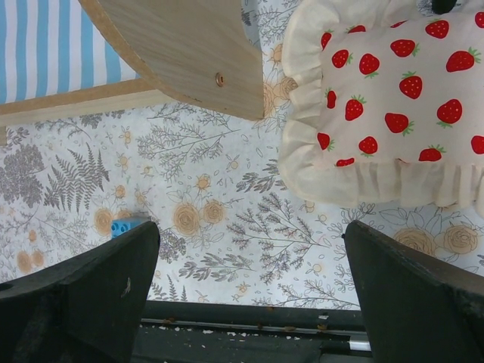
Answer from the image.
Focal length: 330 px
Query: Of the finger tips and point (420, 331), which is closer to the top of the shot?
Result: The finger tips
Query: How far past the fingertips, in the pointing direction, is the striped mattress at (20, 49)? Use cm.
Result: 30.0 cm
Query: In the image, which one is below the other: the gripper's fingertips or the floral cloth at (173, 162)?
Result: The gripper's fingertips
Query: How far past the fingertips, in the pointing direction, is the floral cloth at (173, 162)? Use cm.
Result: 21.0 cm
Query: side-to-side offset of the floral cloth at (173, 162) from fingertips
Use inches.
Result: 4.0 in to the left
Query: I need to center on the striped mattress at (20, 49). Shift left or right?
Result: Left
